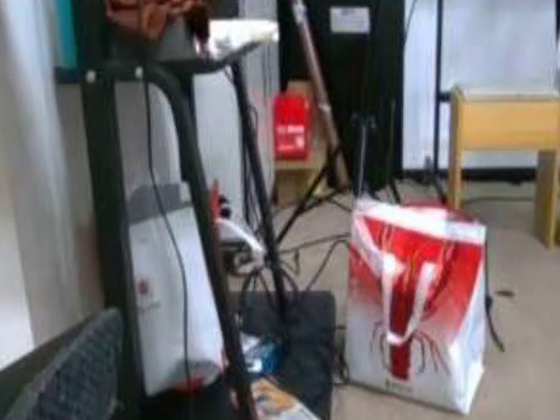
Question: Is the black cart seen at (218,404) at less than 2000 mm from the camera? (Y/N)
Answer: Y.

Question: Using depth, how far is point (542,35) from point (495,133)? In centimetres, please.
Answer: 89.7 cm or so.

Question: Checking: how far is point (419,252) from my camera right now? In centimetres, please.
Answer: 127.9 cm from the camera.

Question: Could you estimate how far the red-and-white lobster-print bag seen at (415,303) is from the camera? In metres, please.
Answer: Estimated at 1.272 m.

